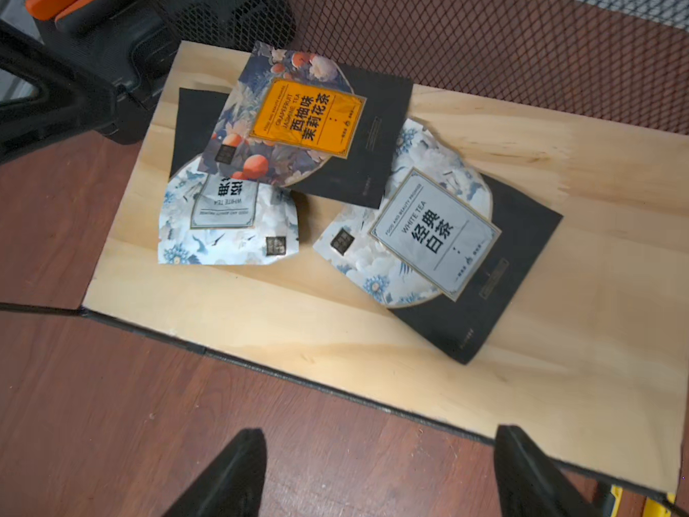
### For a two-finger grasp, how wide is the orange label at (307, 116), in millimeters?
Something like 34 mm.

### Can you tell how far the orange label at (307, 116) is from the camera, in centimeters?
Estimated at 17.8 cm.

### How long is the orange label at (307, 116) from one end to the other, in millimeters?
Estimated 52 mm.

